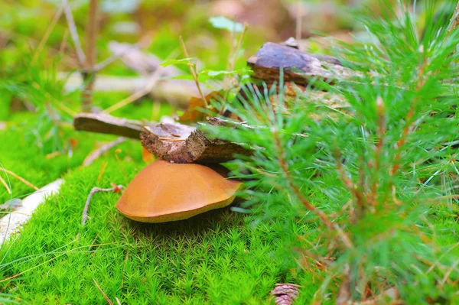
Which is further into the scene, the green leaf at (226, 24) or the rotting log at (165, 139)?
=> green leaf
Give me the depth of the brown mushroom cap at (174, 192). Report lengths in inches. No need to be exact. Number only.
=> 17
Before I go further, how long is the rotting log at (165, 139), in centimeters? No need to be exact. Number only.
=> 14
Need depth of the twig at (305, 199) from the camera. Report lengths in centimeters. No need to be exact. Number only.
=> 36
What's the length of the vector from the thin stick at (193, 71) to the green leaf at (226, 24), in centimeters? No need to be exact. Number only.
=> 9
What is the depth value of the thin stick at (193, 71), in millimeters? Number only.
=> 514
